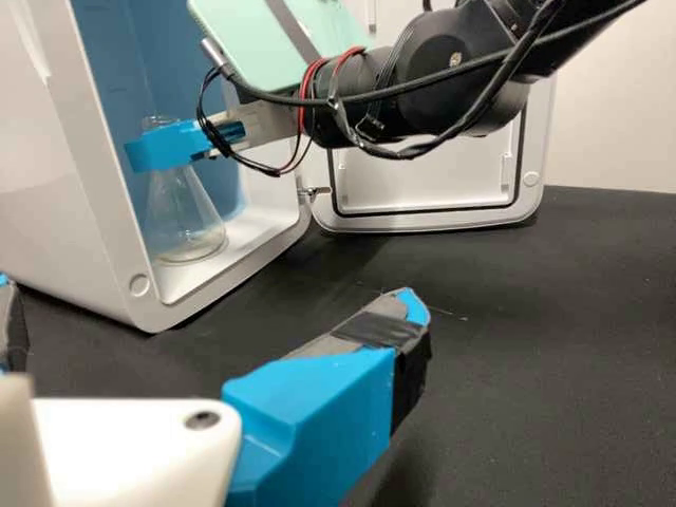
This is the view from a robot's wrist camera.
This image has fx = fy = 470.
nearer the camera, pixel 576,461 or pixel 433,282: pixel 576,461
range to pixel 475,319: 40.0 centimetres
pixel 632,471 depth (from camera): 26.0 centimetres
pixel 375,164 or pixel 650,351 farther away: pixel 375,164
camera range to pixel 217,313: 44.8 centimetres
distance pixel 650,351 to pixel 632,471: 11.8 centimetres
